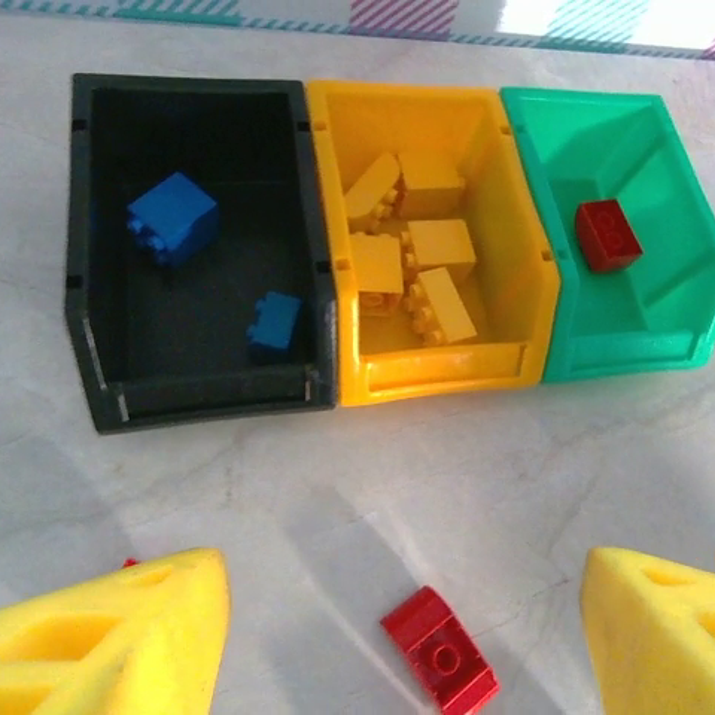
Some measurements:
### The bins at pixel x=441, y=365: still ahead of the fingertips after they advance 400 mm in the direction they face?
no

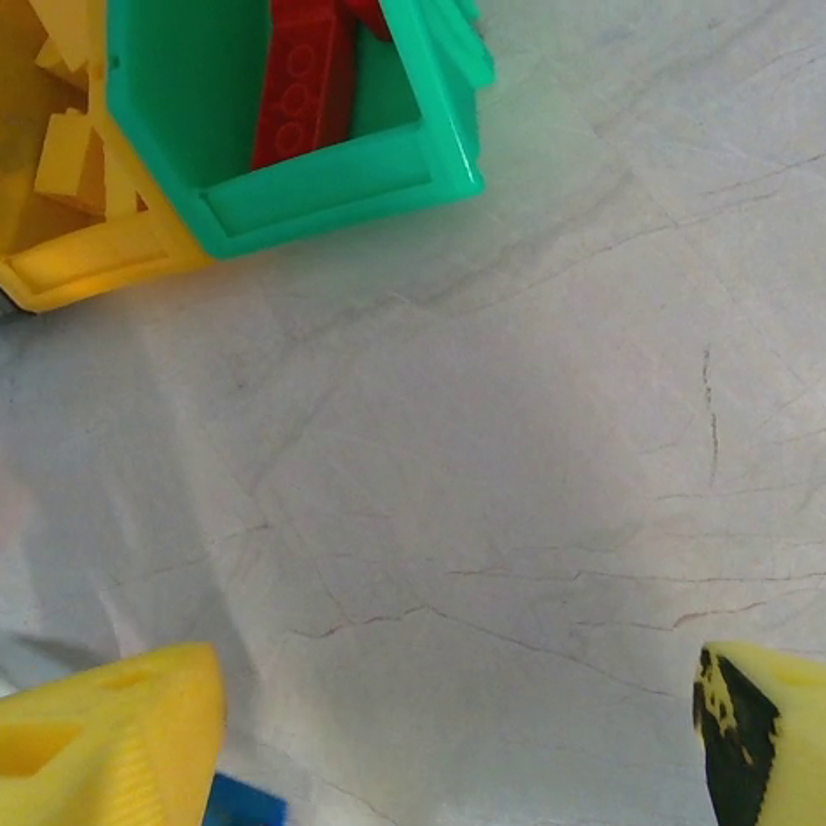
### The green bin at pixel x=419, y=182: still ahead of the fingertips after they advance 360 mm in the direction they face?
no

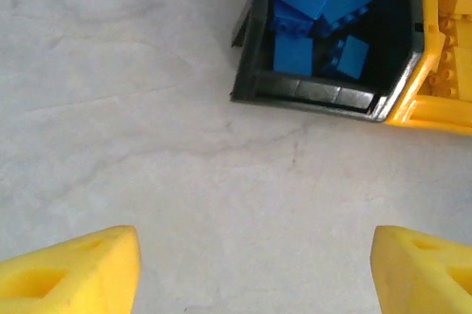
### The black bin at pixel x=306, y=95: still ahead of the fingertips after they advance 90 mm in the direction they face?
yes

